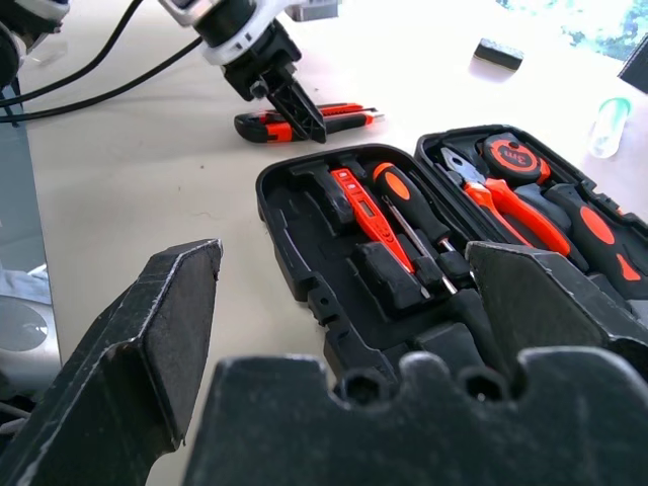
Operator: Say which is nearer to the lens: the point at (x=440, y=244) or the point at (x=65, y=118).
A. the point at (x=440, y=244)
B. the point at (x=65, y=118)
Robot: A. the point at (x=440, y=244)
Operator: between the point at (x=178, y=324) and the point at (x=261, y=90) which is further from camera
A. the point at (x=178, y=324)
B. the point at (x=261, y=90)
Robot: B. the point at (x=261, y=90)
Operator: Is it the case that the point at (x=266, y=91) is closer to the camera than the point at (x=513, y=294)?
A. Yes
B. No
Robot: B. No
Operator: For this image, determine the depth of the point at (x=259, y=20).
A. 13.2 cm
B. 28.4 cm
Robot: B. 28.4 cm
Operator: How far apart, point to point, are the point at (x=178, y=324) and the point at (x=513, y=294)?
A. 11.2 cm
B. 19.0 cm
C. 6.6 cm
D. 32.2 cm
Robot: C. 6.6 cm
